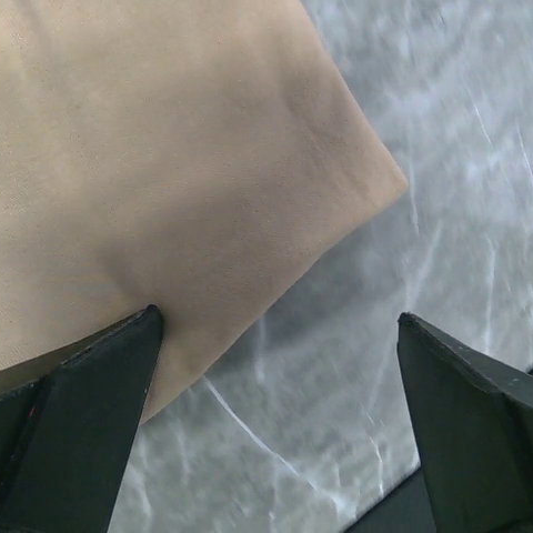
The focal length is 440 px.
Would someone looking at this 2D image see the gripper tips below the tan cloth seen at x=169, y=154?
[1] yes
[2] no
1
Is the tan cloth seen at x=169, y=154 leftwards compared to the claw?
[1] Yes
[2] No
1
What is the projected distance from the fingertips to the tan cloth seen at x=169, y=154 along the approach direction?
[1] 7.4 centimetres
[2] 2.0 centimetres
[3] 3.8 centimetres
3
